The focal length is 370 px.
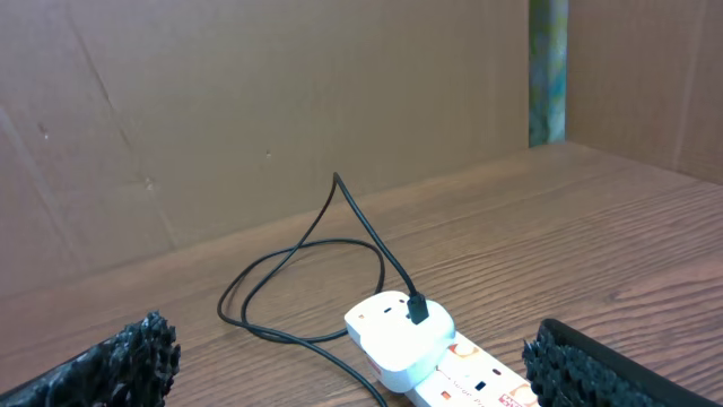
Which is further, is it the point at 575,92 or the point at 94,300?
the point at 575,92

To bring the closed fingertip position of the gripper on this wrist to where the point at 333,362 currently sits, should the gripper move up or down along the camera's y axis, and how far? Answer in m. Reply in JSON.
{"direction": "down", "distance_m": 0.105}

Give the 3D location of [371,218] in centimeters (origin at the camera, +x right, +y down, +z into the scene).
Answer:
(2.0, 2.7, 58.8)

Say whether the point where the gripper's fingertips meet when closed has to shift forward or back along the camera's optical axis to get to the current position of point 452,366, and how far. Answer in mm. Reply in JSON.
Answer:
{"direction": "forward", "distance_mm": 178}

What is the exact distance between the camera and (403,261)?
460 millimetres

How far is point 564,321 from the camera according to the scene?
0.324 m

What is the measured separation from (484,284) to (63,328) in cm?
54.0

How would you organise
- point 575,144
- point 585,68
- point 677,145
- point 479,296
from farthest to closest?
1. point 575,144
2. point 585,68
3. point 677,145
4. point 479,296

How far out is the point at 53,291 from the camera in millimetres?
588

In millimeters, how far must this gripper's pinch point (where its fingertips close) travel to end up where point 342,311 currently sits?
316

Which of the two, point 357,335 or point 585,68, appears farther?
point 585,68

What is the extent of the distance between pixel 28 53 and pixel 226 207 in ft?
1.075

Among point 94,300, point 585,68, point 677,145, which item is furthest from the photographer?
point 585,68

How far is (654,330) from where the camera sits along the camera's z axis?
29.5cm

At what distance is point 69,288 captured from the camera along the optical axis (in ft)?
1.922

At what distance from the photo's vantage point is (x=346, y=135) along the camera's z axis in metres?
0.617

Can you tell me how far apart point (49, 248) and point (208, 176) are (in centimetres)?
27.0

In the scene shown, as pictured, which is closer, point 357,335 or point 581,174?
point 357,335

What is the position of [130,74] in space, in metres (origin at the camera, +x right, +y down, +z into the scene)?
(-0.326, -0.183, 0.519)

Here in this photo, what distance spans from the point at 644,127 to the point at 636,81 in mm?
67

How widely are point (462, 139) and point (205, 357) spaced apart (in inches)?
20.82

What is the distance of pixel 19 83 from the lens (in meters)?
0.494

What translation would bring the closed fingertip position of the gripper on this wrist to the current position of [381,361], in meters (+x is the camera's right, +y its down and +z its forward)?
(0.016, 0.078, 0.166)

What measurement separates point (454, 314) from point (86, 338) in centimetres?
44.6

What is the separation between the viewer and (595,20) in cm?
56.4

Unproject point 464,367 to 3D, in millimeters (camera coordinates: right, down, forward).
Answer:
(79, 123, 270)

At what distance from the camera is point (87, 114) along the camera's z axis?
52.4 centimetres
